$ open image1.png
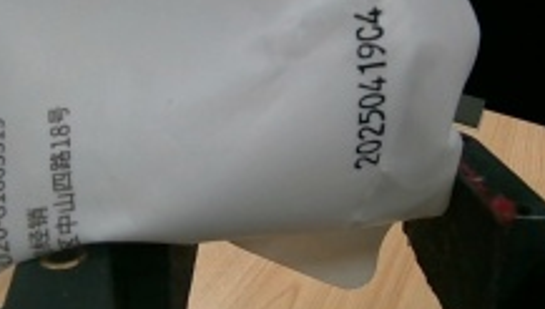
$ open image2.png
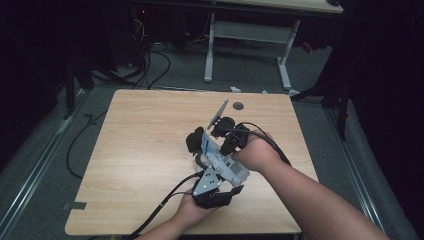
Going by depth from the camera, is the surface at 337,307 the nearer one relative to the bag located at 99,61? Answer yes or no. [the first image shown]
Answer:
No
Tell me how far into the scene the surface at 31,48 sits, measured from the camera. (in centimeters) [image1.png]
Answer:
The depth is 6.1 cm.
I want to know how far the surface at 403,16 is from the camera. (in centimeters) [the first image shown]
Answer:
Estimated at 6.1 cm.
